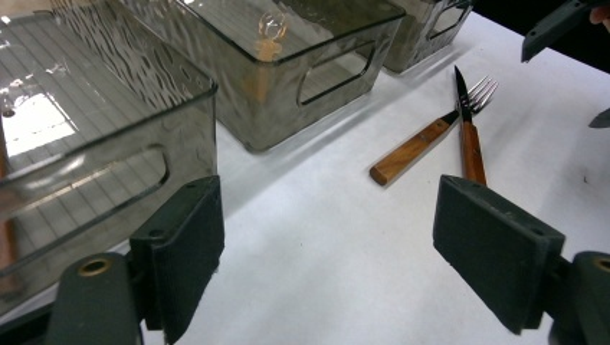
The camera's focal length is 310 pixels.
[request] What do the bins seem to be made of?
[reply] They seem to be made of see-through, tinted plastic.
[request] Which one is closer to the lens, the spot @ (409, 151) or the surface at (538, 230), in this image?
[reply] surface at (538, 230)
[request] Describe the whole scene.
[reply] A robot gripper's dark fingers reach in from the bottom of the view over a pale surface. Clear smoky bins are lined up along the left and top, and a fork and a knife lie crossed on the right. Part of another dark gripper-like object shows at the top right.
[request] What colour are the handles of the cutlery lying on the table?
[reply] Brown
